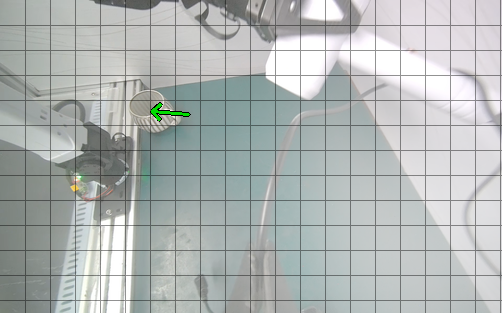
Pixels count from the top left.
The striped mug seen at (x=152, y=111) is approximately 10.0 cm in width.
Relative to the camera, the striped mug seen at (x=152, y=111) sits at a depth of 49.4 cm.
